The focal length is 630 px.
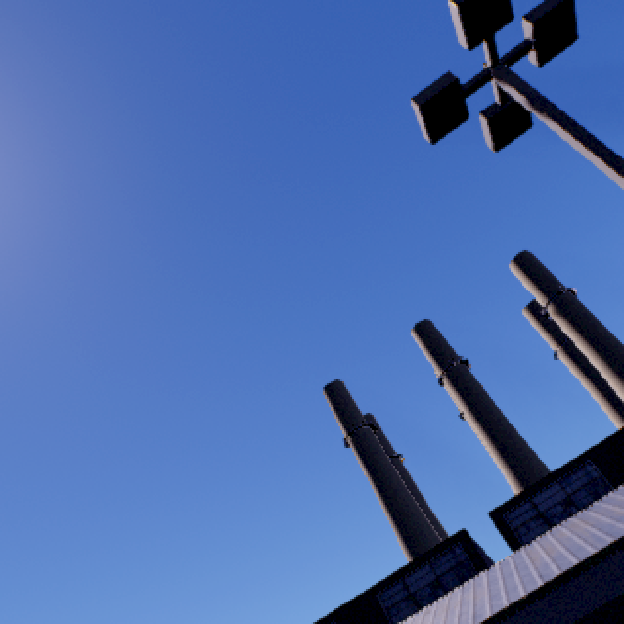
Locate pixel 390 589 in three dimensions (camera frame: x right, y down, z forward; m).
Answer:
(3.19, 11.32, 23.56)

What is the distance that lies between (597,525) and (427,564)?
941 centimetres

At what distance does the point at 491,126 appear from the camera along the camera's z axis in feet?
31.8

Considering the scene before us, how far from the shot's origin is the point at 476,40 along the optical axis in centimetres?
868

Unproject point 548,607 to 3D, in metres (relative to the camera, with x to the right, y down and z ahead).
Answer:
(7.51, 9.39, 18.04)

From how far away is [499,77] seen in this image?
8.95 metres

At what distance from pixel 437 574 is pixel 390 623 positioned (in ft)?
8.74

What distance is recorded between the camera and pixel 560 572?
13.4m

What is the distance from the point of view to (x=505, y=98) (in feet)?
31.2

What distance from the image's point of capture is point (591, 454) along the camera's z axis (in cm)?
2289

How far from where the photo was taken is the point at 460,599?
1740 cm

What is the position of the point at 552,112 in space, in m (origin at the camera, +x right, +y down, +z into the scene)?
(3.06, -2.40, 8.20)

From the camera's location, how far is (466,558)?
22.9 meters

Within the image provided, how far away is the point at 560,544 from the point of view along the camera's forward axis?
1624cm
